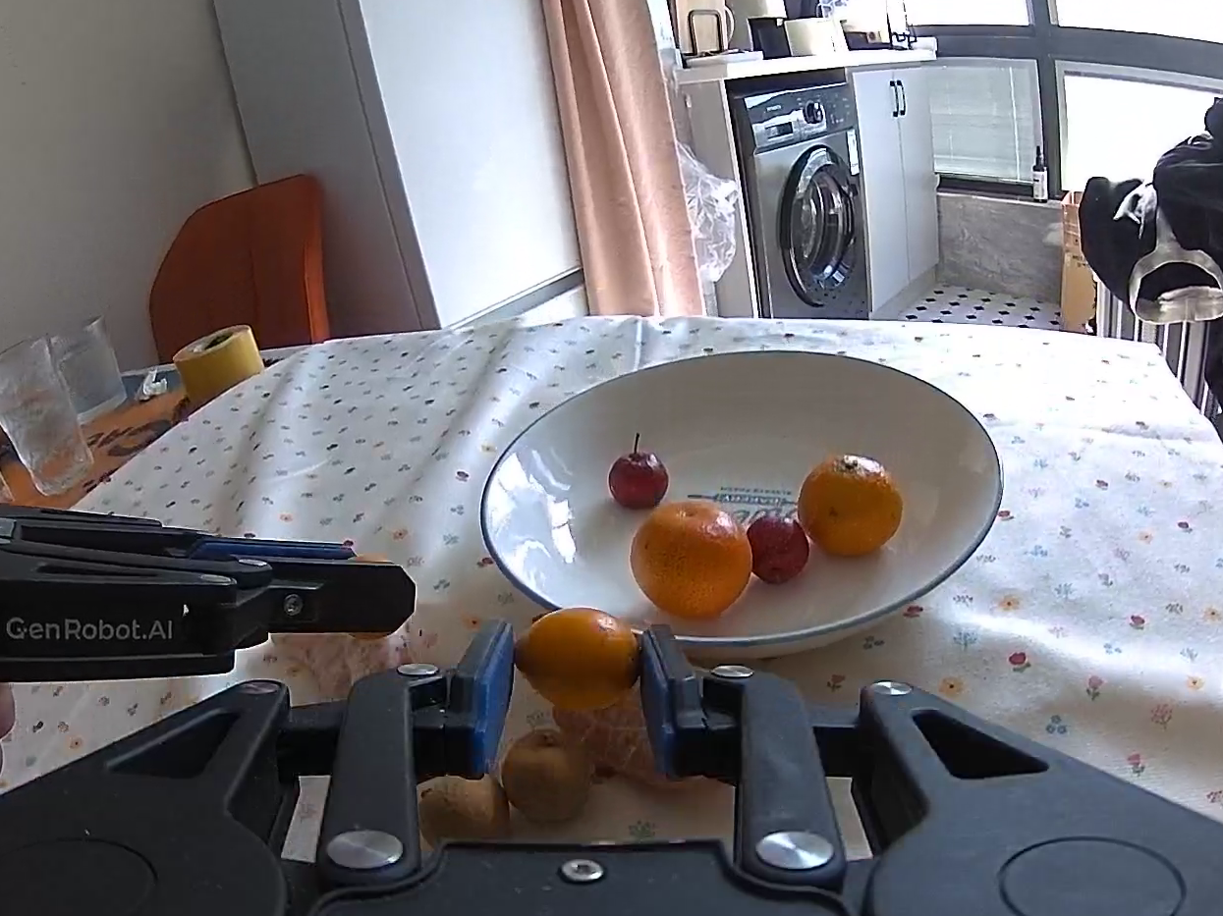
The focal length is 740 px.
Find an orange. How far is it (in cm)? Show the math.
Location: (688, 548)
Edges: (631, 559), (751, 559)
Size in the image = 751 - 631 = 120 px
True size ≈ 4.3 cm
Depth = focal length * true size / size in the image = 740 * 4.3 / 120 = 26.5 cm
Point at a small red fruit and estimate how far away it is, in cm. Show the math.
Location: (781, 548)
Edges: (774, 515), (785, 583)
Size in the image = sqrt((785 - 774)^2 + (583 - 515)^2) = 69 px
True size ≈ 2.5 cm
Depth = focal length * true size / size in the image = 740 * 2.5 / 69 = 26.8 cm
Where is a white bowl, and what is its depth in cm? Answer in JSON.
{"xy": [737, 428], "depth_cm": 35.7}
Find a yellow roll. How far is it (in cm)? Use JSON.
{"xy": [224, 356], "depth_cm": 59.9}
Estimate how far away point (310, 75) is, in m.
1.041
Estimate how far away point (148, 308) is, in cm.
126.6
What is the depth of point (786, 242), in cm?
173.7
